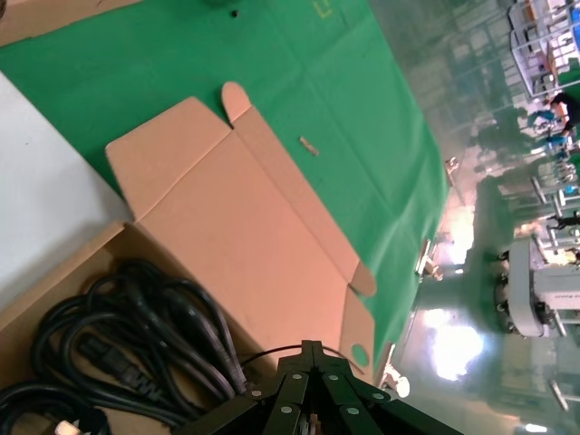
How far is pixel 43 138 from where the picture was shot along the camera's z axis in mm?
241

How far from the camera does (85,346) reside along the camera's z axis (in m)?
0.223

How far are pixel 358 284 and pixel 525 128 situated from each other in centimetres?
608.8

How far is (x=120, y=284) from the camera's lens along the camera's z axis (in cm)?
24.0

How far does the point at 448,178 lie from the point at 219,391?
0.666 meters

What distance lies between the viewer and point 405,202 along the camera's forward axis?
0.600m

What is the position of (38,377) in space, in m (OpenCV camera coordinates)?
(-0.150, 0.093, 0.208)

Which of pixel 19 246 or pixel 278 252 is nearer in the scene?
pixel 19 246

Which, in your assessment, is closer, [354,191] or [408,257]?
[354,191]

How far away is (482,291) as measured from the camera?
3067 mm

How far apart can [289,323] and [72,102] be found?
245 millimetres

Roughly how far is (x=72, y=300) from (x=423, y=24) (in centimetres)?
371.7

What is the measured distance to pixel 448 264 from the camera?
268.7cm

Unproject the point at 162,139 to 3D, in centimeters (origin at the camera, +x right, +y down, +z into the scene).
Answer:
(-9.9, -6.2, 27.2)

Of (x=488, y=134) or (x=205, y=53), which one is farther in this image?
(x=488, y=134)

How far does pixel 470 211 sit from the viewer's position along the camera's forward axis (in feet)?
10.446

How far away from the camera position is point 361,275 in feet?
1.530
